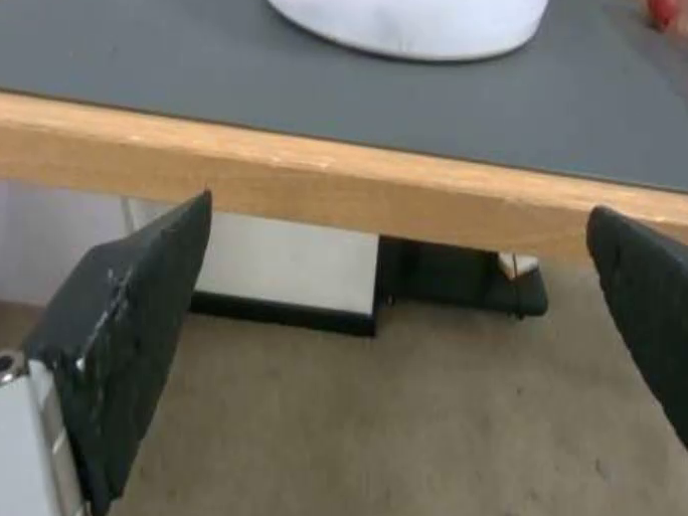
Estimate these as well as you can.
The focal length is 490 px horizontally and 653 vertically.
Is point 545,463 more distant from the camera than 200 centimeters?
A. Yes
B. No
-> B.
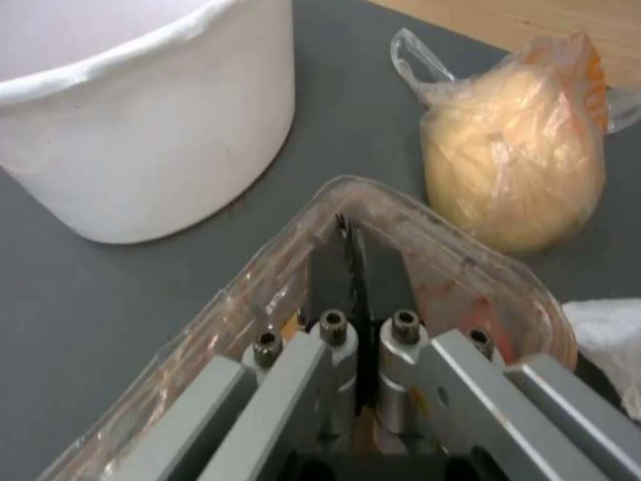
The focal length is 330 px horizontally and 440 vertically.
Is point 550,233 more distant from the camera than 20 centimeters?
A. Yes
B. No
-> B.
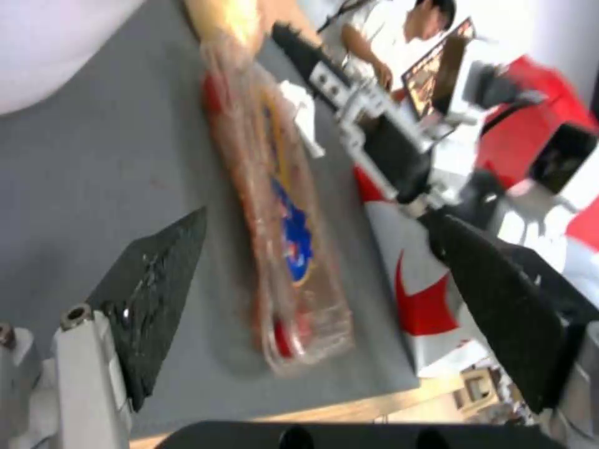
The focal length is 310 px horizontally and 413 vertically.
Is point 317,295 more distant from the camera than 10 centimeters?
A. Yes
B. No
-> A.
